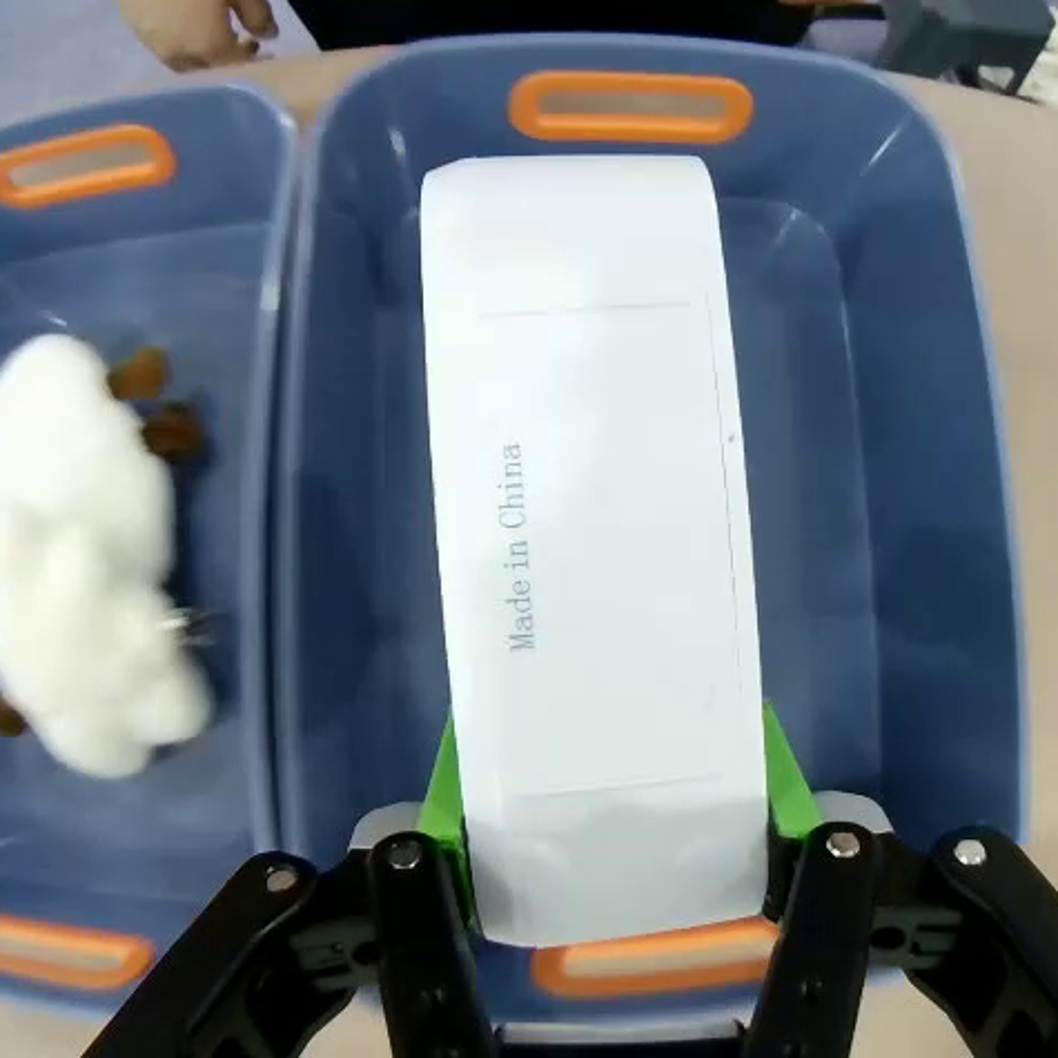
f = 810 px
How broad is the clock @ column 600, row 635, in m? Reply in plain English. The width of the clock @ column 600, row 635 is 0.047m.
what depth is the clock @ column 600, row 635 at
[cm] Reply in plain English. Seen from the camera, the clock @ column 600, row 635 lies at a depth of 12.0cm.
